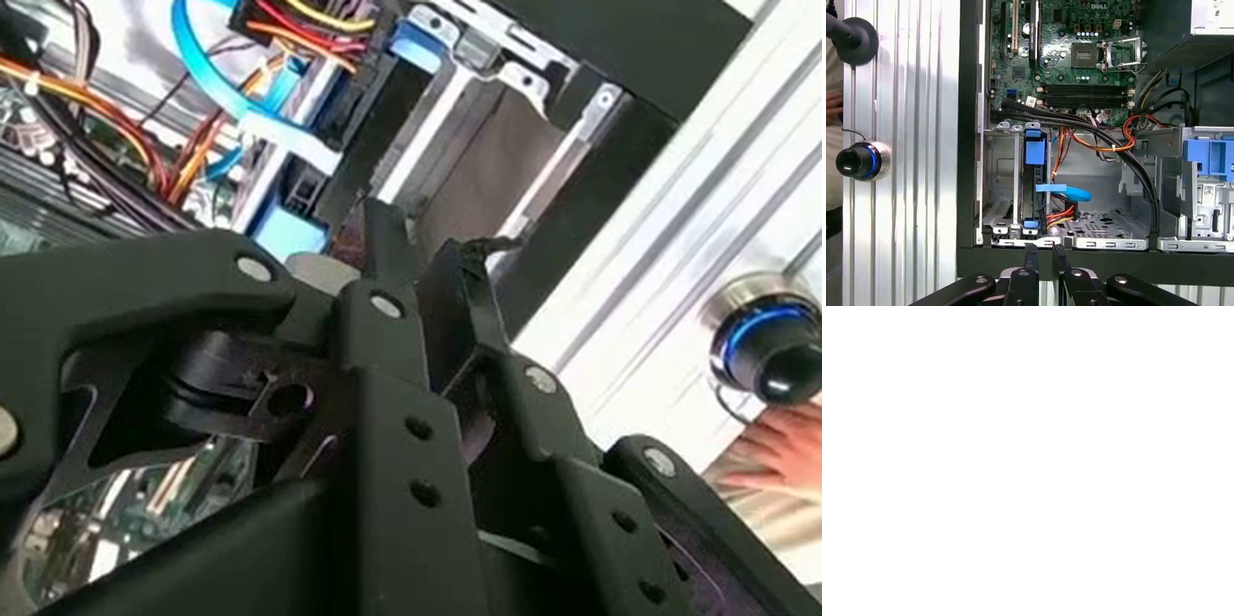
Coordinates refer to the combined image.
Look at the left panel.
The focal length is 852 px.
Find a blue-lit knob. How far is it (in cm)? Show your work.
Position in the image: (769, 348)
Edges: (762, 271), (776, 405)
Size in the image = sqrt((776 - 762)**2 + (405 - 271)**2) = 135 px
Real size ~ 7.8 cm
Depth = focal length * real size / size in the image = 852 * 7.8 / 135 = 49.2 cm
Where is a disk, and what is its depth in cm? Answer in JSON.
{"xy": [383, 114], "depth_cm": 28.5}
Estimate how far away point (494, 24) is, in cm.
25.5
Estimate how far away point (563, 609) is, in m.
0.087
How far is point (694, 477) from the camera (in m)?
0.119
